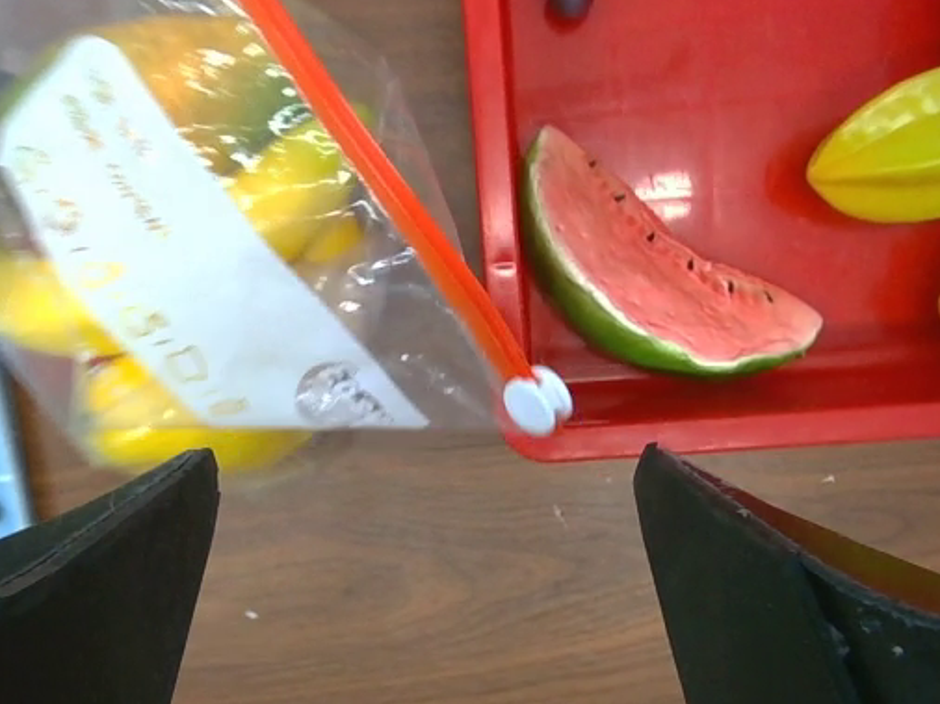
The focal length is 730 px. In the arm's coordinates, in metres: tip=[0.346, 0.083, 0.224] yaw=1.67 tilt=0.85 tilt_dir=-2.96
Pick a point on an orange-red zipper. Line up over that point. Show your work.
Orange-red zipper: at (459, 286)
Spot straight below the gripper: (444, 435)
Error right in the picture ≈ 0.006 m
Error up in the picture ≈ 0.040 m
Picture right, in the arm's axes = (cos(yaw), sin(yaw)) = (cos(1.67), sin(1.67)) = (-0.099, 0.995)
Picture up, in the arm's axes = (-sin(yaw), cos(yaw)) = (-0.995, -0.099)
Move = error right × picture right + error up × picture up = 0.006 × (-0.099, 0.995) + 0.040 × (-0.995, -0.099) = (-0.040, 0.002) m
Target = tip + move = (0.346, 0.083) + (-0.040, 0.002) = (0.306, 0.085) m
Length of the move = √((-0.040)² + 0.002²) = 0.040 m
Lined up before moving (within 0.02 m)? 0.040 ≥ 0.02, so no
